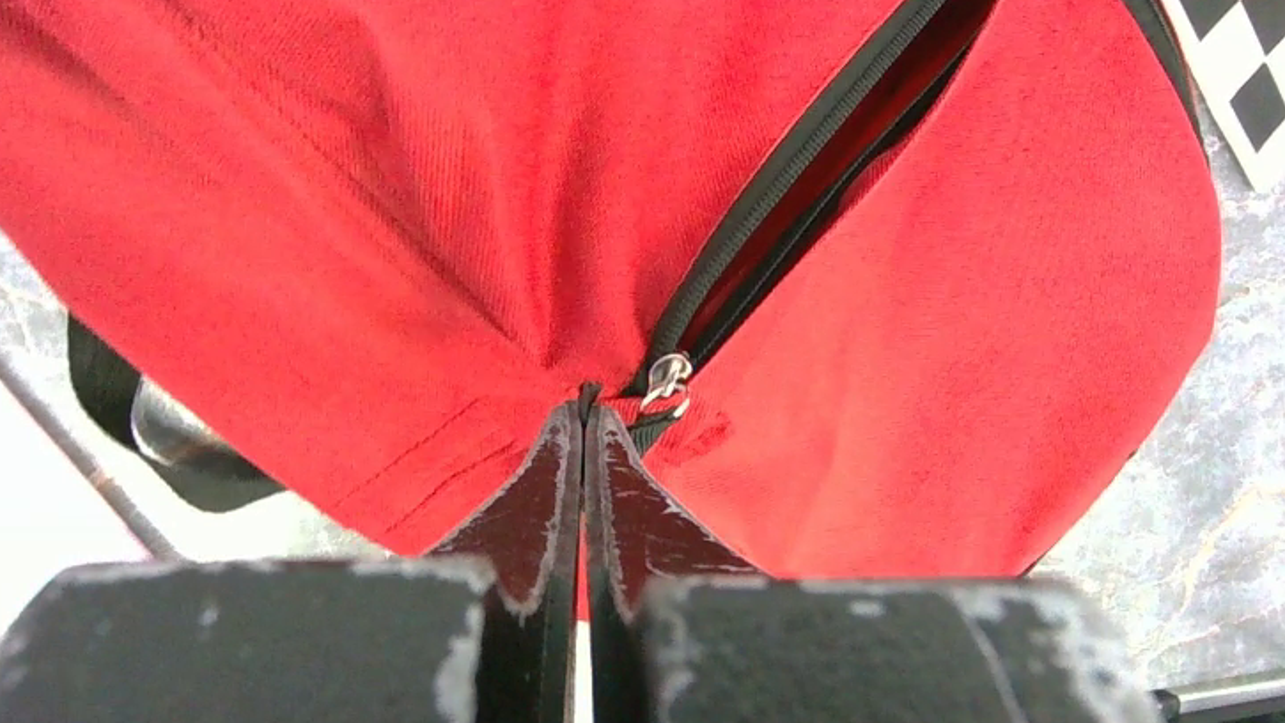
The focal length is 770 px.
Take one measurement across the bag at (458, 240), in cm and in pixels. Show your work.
True size: about 39.7 cm
Edge pixels: (15, 240), (1218, 240)
Size in the image = 1218 - 15 = 1203 px
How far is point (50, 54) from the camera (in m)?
0.202
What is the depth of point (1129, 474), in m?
0.410
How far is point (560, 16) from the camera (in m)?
0.218
